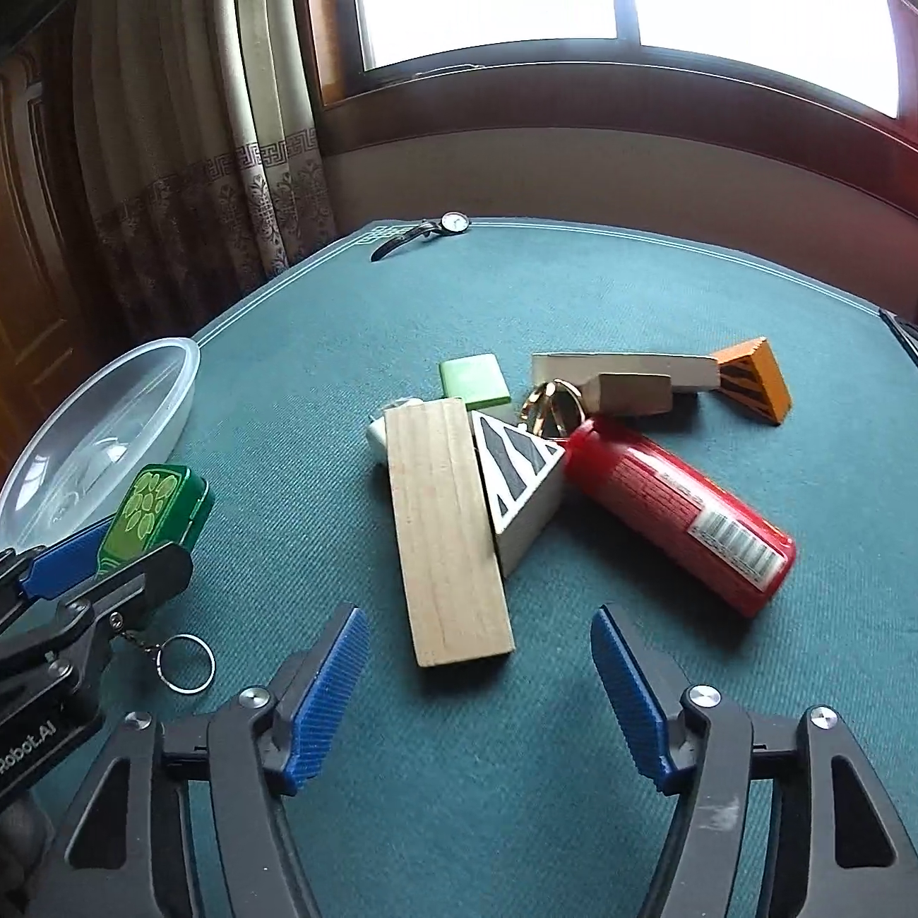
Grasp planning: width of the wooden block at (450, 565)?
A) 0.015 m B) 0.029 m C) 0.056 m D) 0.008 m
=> B
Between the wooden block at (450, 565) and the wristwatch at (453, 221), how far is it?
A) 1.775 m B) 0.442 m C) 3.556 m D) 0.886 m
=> B
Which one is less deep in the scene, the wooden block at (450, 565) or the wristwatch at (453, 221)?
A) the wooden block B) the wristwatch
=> A
